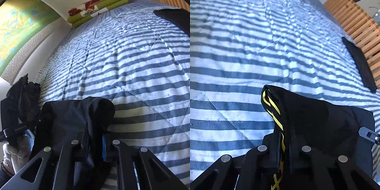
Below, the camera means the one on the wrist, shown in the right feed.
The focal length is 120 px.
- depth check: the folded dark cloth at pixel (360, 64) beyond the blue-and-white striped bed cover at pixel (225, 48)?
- Yep
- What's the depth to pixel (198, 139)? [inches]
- 3.7 inches
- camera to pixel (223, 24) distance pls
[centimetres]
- 16.7 centimetres
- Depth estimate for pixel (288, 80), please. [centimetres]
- 19.2 centimetres
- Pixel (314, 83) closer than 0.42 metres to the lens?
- Yep
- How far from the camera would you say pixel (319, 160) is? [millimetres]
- 65 millimetres
